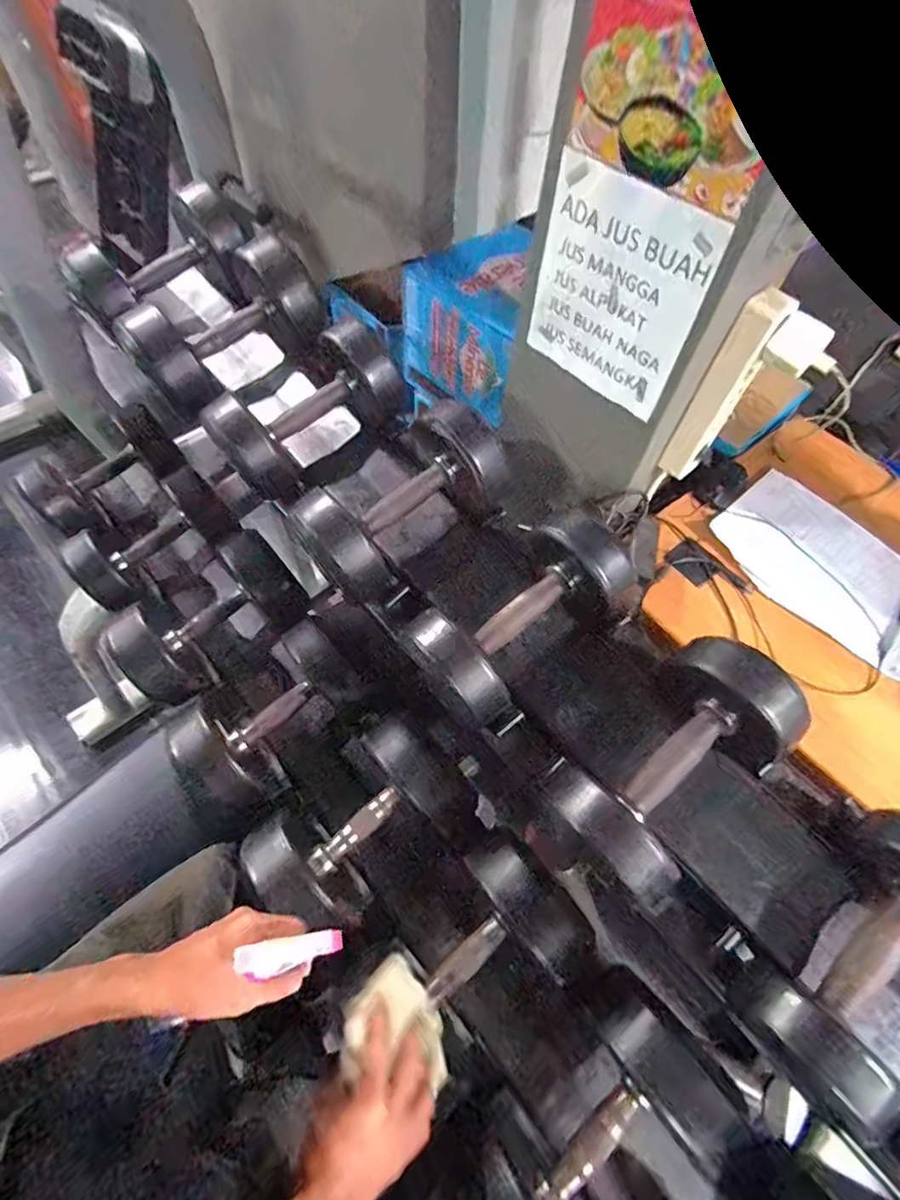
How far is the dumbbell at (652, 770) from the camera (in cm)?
51.7
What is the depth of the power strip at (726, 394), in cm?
70.5
